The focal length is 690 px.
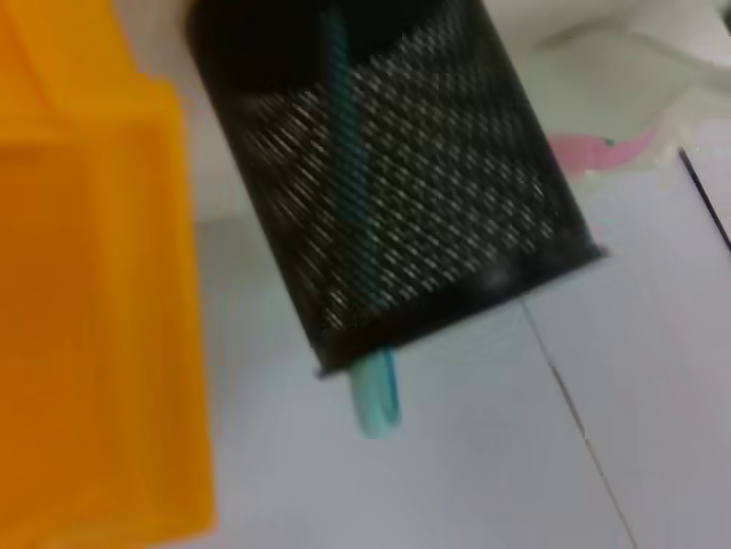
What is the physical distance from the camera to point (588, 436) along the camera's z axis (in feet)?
1.637

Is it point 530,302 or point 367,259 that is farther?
point 530,302

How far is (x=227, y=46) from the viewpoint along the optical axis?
0.588 ft

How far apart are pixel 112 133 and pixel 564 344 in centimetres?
46.7

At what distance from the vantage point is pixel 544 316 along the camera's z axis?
520mm

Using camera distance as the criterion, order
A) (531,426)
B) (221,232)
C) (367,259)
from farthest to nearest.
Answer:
(531,426), (221,232), (367,259)

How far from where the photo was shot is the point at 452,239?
158 millimetres

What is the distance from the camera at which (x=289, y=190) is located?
172 mm

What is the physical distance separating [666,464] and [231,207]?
403 mm

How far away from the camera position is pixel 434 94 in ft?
0.551

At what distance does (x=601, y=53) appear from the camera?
30.1 centimetres

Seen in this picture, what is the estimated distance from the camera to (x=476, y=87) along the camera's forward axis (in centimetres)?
16.9

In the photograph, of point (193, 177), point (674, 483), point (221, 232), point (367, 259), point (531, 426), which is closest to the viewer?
point (367, 259)

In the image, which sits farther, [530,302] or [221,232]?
[530,302]

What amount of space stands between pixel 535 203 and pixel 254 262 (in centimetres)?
23.9

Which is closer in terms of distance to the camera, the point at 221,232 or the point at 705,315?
the point at 221,232

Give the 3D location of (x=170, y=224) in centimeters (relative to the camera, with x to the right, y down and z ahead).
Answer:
(-3.0, -0.8, 10.4)

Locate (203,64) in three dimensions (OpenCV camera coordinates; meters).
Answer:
(-0.045, -0.056, 0.186)

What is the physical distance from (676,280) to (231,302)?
486mm

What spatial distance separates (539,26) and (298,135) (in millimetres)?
141

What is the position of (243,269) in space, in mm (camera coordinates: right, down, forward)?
(-69, -4, 370)

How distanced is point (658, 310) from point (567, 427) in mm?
204

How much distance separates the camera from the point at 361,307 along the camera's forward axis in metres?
0.163
